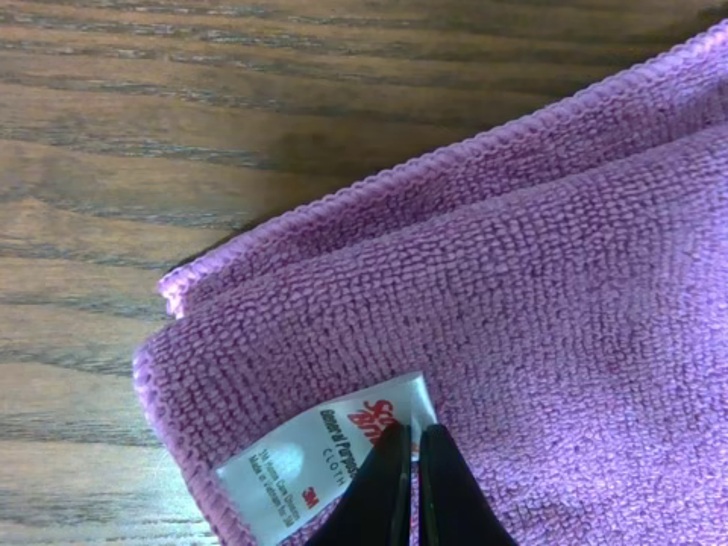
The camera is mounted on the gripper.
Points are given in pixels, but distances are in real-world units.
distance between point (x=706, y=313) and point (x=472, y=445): 50 mm
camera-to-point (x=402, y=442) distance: 84 mm
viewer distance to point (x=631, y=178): 83 mm
